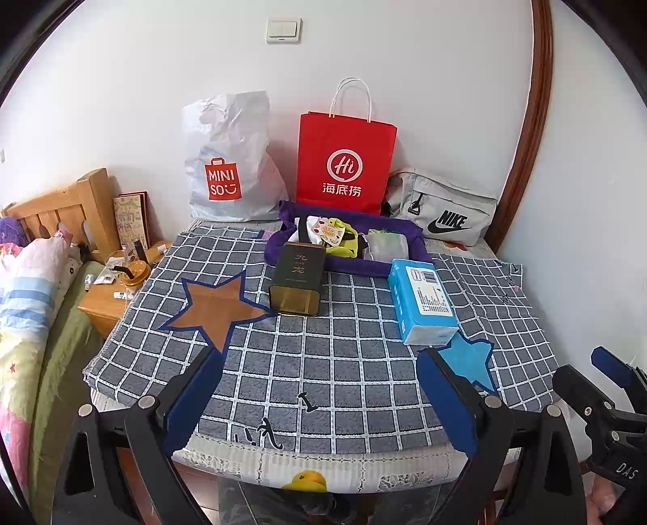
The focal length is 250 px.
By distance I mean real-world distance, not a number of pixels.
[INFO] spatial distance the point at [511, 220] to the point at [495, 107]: 41 centimeters
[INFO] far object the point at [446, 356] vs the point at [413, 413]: the point at [446, 356]
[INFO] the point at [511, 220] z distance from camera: 68 centimeters
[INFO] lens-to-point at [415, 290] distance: 40 centimeters
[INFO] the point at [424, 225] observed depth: 62 centimeters
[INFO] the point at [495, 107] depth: 48 centimeters
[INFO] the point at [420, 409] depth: 30 centimeters
